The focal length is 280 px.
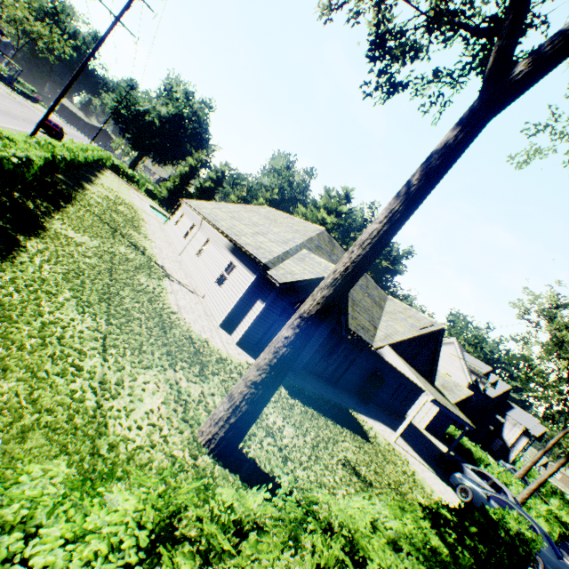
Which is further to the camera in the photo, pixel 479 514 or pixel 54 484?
pixel 479 514

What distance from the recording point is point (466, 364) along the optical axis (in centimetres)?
4353

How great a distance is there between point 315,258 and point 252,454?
9864 millimetres

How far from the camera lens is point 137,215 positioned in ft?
78.5

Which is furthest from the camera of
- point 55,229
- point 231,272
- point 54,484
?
point 231,272

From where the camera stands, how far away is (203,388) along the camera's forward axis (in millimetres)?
7305

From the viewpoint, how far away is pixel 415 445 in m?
18.5

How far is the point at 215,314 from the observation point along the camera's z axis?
1338 cm

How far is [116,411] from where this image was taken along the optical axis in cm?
482

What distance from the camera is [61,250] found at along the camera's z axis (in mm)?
8734

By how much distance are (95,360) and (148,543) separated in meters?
4.69

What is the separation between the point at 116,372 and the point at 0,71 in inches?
4212

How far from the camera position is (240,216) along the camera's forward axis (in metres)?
22.1

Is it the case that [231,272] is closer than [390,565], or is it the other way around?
[390,565]

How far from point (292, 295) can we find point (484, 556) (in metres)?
9.16

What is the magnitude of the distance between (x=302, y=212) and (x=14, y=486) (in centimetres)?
5668

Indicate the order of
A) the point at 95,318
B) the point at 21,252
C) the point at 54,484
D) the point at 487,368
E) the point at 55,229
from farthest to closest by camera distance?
the point at 487,368
the point at 55,229
the point at 21,252
the point at 95,318
the point at 54,484

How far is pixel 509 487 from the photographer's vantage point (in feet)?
88.8

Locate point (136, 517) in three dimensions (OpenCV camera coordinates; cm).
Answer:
(-93, 147, 179)

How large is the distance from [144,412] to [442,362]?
4921 cm

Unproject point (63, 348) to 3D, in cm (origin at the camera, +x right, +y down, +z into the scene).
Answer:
(-410, 118, 528)

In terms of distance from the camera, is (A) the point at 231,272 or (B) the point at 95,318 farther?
(A) the point at 231,272

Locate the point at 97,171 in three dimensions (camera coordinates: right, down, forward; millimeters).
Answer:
(-21852, -13236, 33219)
